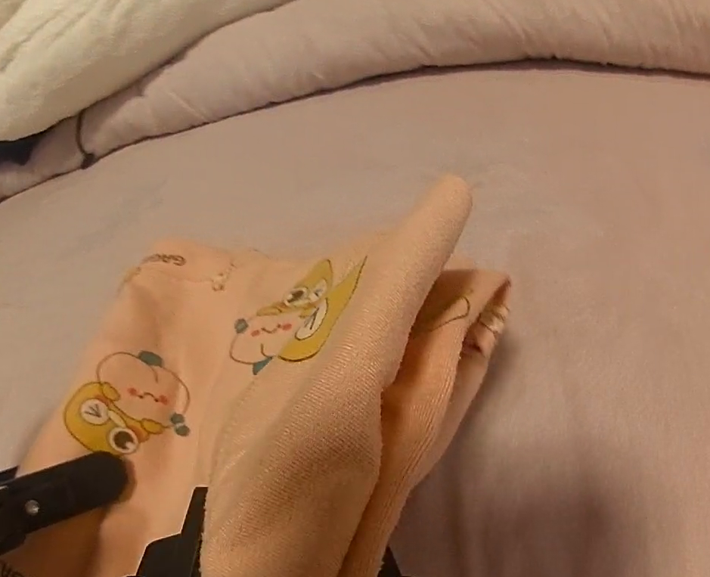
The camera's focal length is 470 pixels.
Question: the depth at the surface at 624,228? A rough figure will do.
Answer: Approx. 20 centimetres.

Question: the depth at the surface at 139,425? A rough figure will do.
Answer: Approx. 15 centimetres.

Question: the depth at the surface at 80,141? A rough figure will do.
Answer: Approx. 45 centimetres.

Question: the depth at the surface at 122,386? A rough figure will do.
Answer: Approx. 15 centimetres.

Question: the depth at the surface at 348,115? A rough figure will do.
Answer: Approx. 33 centimetres.

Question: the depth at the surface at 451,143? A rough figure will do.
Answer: Approx. 28 centimetres.

